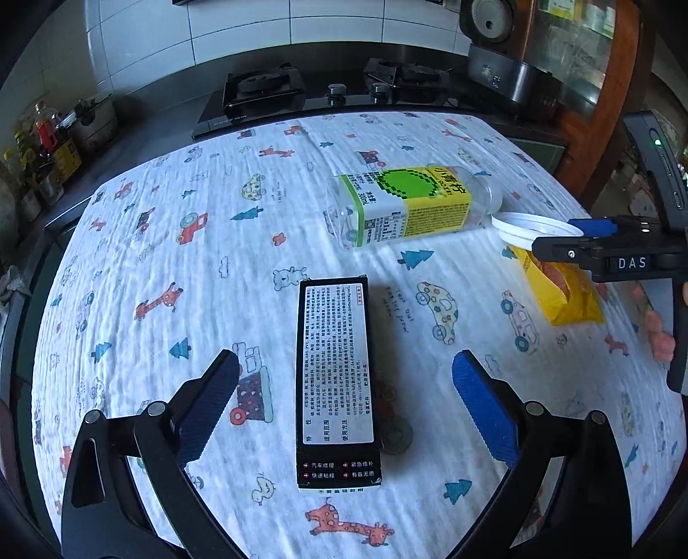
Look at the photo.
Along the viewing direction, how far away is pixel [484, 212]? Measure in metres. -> 0.213 m
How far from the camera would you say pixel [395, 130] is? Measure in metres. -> 0.357 m
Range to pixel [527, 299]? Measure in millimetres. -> 185 mm
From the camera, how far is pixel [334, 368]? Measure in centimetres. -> 13.8 cm
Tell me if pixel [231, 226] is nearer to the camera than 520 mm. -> yes
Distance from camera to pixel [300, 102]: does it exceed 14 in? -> yes
